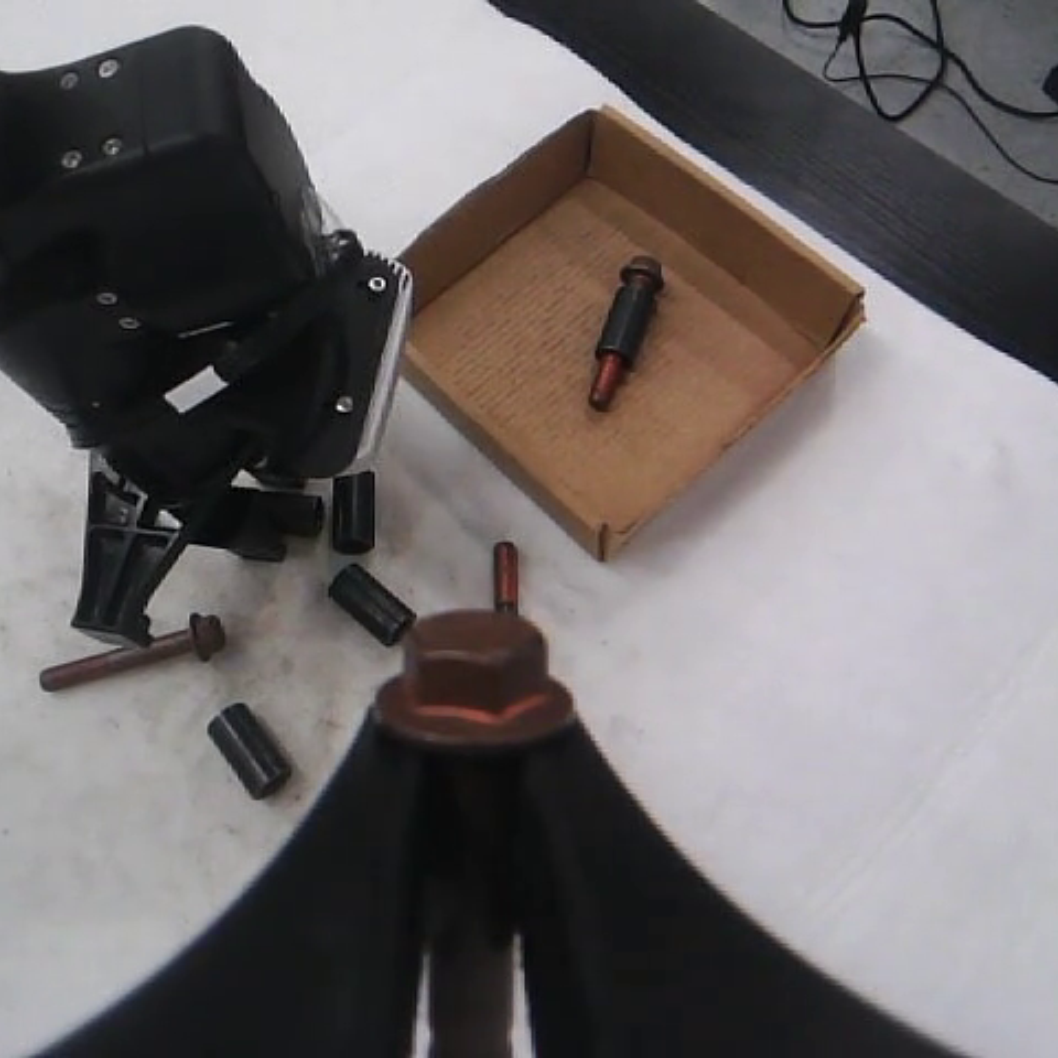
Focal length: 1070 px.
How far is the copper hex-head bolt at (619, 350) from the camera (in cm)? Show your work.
Actual size ≈ 7.6 cm
Endpoints: (599, 411), (650, 258)
Apparent size = sqrt((650 - 599)^2 + (411 - 258)^2) = 161 px
Depth = focal length * actual size / apparent size = 1070 * 7.6 / 161 = 50.5 cm
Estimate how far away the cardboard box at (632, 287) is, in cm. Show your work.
Actual size ≈ 15.9 cm
Endpoints: (477, 443), (731, 189)
Apparent size = sqrt((731 - 477)^2 + (443 - 189)^2) = 359 px
Depth = focal length * actual size / apparent size = 1070 * 15.9 / 359 = 47.4 cm
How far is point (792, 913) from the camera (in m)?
0.391
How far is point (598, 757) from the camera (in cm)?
10.1
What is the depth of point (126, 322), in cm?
29.0
